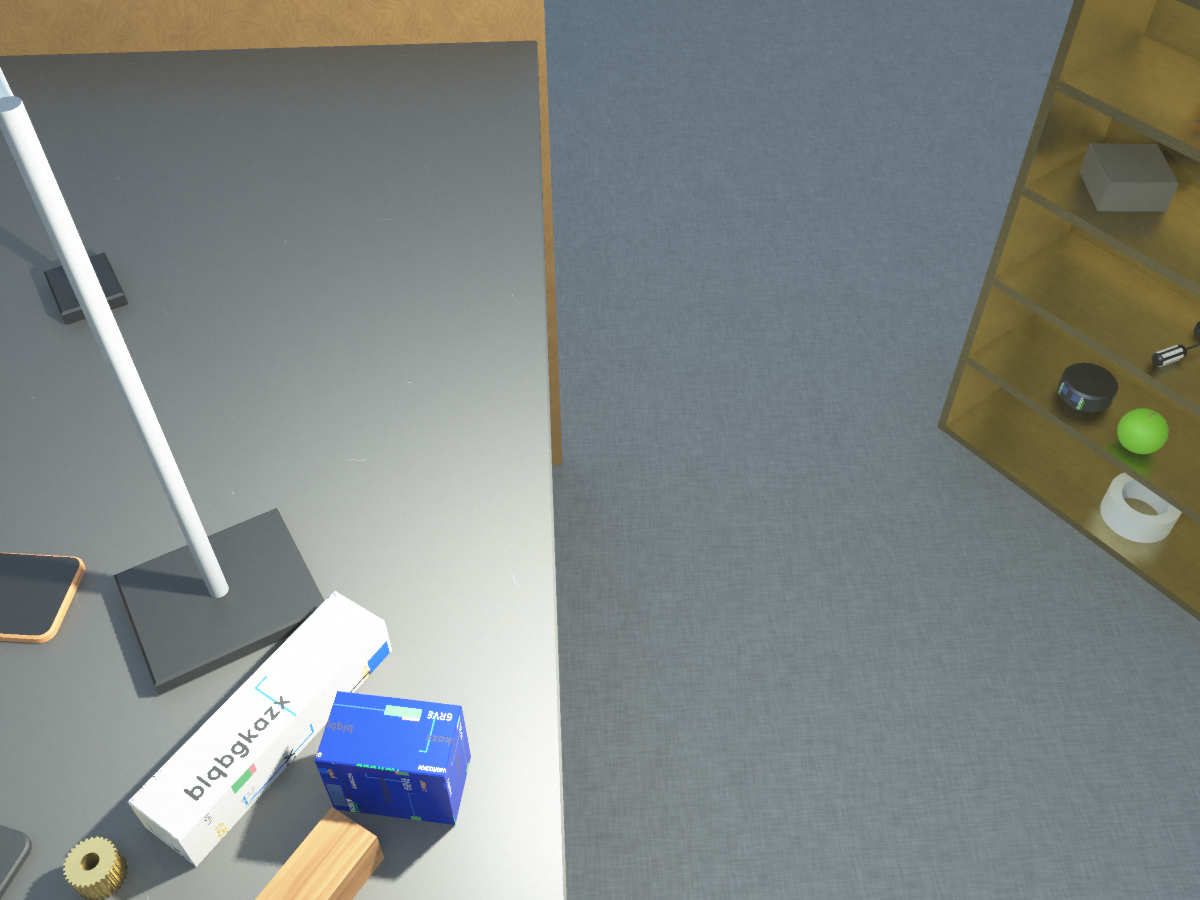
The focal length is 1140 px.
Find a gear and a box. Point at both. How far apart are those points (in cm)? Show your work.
Gear: pixel (95, 868), depth ≈ 68.5 cm
Box: pixel (394, 757), depth ≈ 68.3 cm
Gap across the image ≈ 19.3 cm
Depth gap = 68.5 - 68.3 = 0.2 cm
Distance = √(gap across the image² + depth gap²) = √(19.3² + 0.2²) = 19.3 cm
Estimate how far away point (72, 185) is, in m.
1.189
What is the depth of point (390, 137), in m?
1.248
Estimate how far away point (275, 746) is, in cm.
72.9
